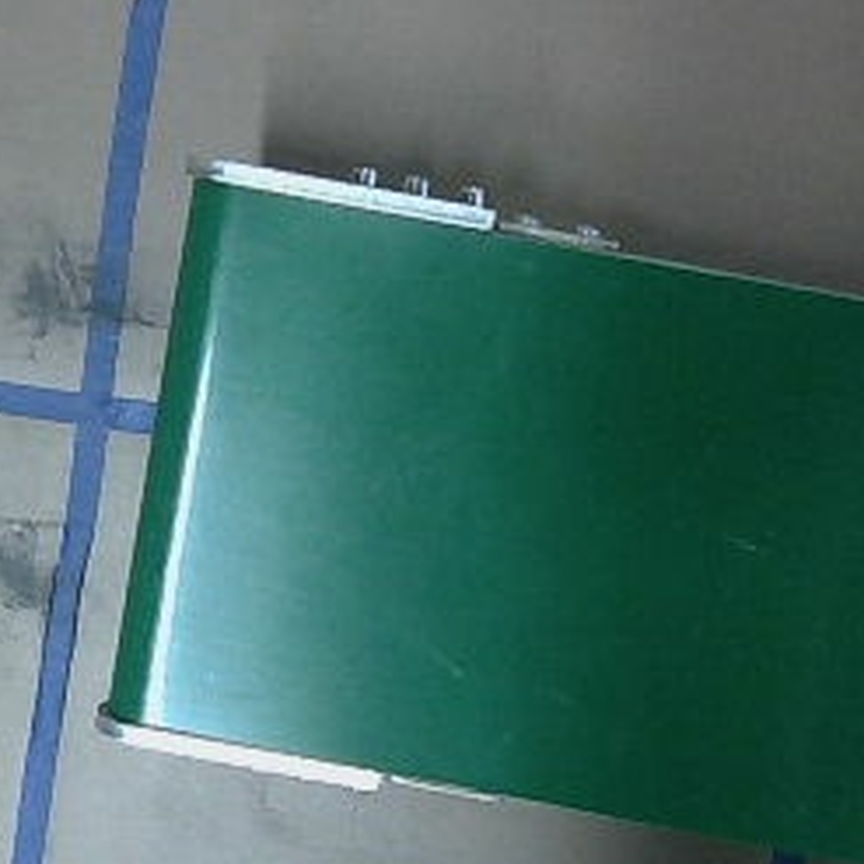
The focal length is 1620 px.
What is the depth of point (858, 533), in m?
0.421
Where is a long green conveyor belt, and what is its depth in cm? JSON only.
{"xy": [771, 564], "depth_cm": 42.4}
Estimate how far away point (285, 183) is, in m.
0.420
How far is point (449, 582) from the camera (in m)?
0.431
